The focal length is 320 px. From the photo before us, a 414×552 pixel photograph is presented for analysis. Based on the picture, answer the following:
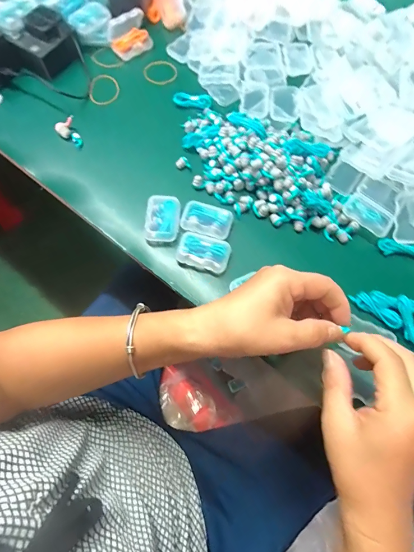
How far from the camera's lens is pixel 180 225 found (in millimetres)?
351

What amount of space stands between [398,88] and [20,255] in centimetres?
117.2

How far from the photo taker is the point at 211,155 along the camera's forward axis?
37.6 cm

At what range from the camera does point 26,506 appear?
0.211m

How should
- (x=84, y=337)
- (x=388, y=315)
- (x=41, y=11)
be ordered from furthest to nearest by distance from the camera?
1. (x=41, y=11)
2. (x=388, y=315)
3. (x=84, y=337)

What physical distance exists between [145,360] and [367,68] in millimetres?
451

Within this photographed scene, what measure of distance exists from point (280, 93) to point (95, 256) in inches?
37.91

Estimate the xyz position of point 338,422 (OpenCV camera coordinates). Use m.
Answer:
(0.091, 0.102, 0.220)

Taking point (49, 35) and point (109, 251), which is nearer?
point (49, 35)

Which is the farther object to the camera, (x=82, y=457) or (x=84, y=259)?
(x=84, y=259)

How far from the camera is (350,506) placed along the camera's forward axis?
20.6 cm

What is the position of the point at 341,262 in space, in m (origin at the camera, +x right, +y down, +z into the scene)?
(0.161, -0.016, 0.378)

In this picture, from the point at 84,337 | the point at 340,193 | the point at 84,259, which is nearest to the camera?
the point at 84,337

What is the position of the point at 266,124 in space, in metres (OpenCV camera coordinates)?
(0.074, -0.188, 0.393)

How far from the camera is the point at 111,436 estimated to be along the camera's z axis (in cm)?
34.2

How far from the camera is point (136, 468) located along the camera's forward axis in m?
0.330

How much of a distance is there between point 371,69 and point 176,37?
26.9cm

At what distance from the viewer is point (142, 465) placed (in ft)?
1.109

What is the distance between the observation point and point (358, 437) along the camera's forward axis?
207 mm

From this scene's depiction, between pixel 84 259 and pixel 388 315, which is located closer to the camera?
pixel 388 315

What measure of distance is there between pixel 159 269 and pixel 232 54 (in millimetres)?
320

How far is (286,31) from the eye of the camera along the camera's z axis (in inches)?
17.73

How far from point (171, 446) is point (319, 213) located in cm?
32.9
